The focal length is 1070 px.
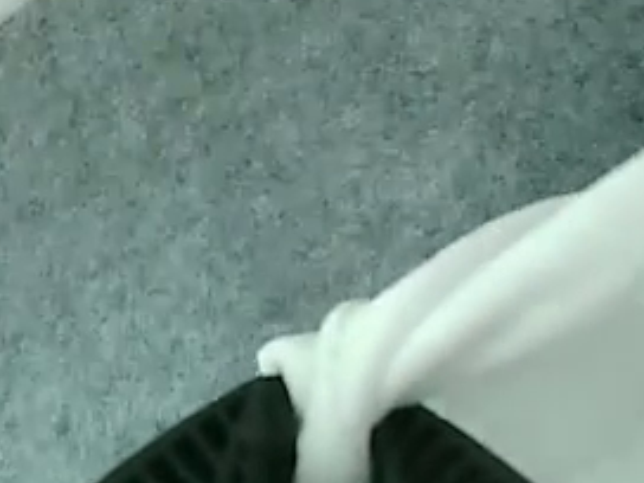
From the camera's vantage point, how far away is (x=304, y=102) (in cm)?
28.7

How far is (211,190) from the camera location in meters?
0.29

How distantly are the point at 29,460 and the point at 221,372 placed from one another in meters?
0.06

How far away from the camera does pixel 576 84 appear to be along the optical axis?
9.98 inches

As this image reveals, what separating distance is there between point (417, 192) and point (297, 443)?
0.484 ft

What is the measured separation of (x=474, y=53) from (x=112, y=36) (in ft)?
0.38

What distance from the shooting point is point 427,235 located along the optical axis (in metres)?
0.26

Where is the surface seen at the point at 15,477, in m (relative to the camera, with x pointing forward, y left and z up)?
(0.300, 0.085, -0.065)

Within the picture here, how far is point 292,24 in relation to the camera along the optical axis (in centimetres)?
29.3

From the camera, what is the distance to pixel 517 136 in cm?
25.7

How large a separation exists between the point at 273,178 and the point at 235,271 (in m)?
0.03

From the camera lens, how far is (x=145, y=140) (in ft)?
1.01

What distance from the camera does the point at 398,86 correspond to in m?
0.27

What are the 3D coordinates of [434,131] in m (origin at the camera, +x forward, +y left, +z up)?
(0.267, -0.028, 0.028)

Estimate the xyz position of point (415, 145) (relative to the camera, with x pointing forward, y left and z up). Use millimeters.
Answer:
(268, -24, 24)

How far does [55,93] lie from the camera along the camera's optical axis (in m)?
0.33

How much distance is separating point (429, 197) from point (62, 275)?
0.11 metres

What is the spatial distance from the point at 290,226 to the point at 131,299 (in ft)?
0.17
